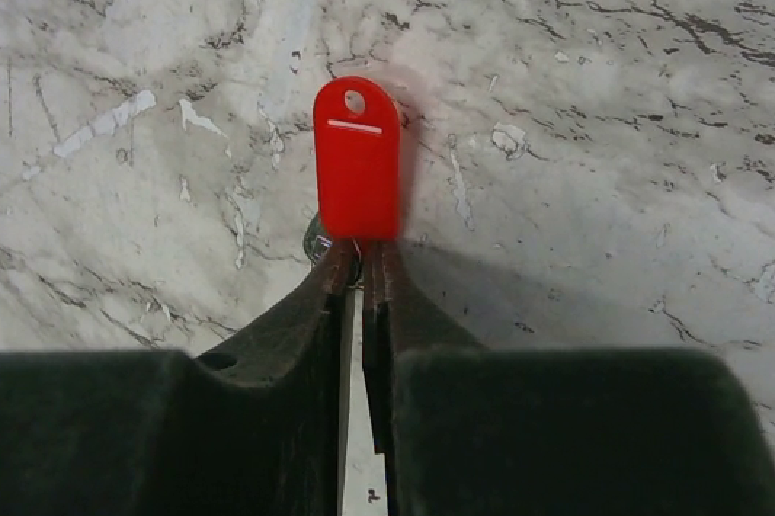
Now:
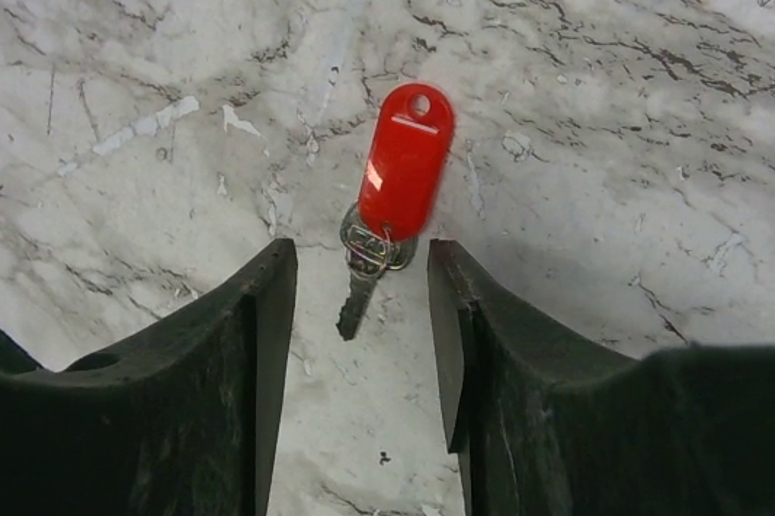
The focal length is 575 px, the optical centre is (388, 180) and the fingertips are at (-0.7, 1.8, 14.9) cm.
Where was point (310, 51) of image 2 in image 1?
[268, 34]
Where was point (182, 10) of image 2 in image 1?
out of view
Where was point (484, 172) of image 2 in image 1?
[472, 173]
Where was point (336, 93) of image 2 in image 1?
[299, 82]
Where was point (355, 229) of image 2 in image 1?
[321, 240]
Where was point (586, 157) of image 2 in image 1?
[594, 154]
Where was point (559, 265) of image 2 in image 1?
[563, 285]
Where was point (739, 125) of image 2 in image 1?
out of view
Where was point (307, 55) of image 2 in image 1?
[265, 39]
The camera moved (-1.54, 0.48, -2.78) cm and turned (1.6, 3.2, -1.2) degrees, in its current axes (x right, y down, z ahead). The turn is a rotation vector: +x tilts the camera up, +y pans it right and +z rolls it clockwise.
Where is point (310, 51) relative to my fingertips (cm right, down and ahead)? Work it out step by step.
Match in image 1: (268, 34)
Lens distortion: small
Corrected for the turn = (268, 34) rotated by (-1.6, -3.2, 1.2) degrees = (238, 46)
Disparity in x = 238 - 310 = -72 px
Pixels from centre = 238 - 388 = -150 px
Depth = (focal length * move right - pixels from centre * move ahead) / disparity = (575 * (-1.54) - (-150) * (-2.78)) / (-72) = (-885.5 - 417) / (-72) = -1302.5 / (-72) = 18.1 cm
Right of the camera = (x - centre x) * depth / focal length = (310 - 388) * 18.1 / 575 = -2.5 cm
Down from the camera = (y - centre y) * depth / focal length = (51 - 180) * 18.1 / 575 = -4.1 cm
Offset = (right, down, depth) - fingertips = (-2.5, -4.1, 18.1) - (-0.7, 1.8, 14.9) = (-1.8, -5.9, 3.2) cm
Between the fingers? no
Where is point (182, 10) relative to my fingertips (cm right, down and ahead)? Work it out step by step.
Match in image 1: out of view, so can't triangulate
Depth by eye: about 20.0 cm
Right of the camera = (x - centre x) * depth / focal length = (182 - 388) * 20.0 / 575 = -7.2 cm
Down from the camera = (y - centre y) * depth / focal length = (10 - 180) * 20.0 / 575 = -5.9 cm
Offset = (right, down, depth) - fingertips = (-7.2, -5.9, 20.0) - (-0.7, 1.8, 14.9) = (-6.5, -7.7, 5.1) cm
Between the fingers? no
